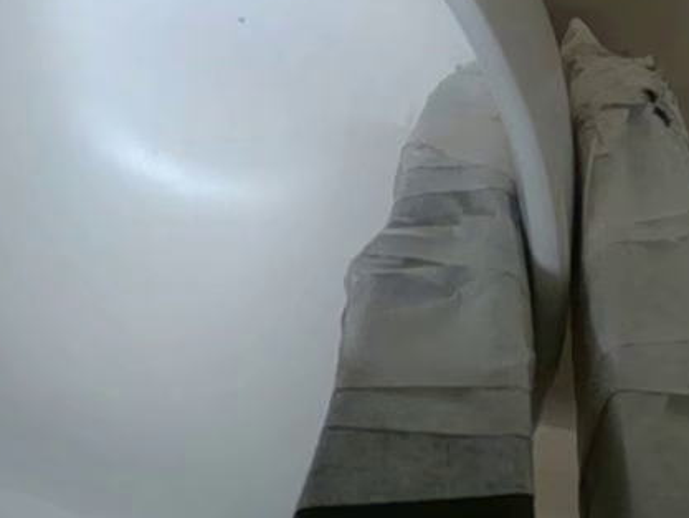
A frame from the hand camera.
| the surface at 204,498 depth estimate | 23.8 centimetres. |
| Euclidean the surface at 184,477–the surface at 161,68 | 8.8 centimetres. |
| 3D dist the surface at 141,398 to the surface at 204,498 | 2.7 centimetres. |
| the surface at 161,68 camera range | 23.3 centimetres. |
| dist the surface at 142,462 to the surface at 42,510 | 2.3 centimetres. |
| the surface at 184,477 distance to camera | 24.0 centimetres. |
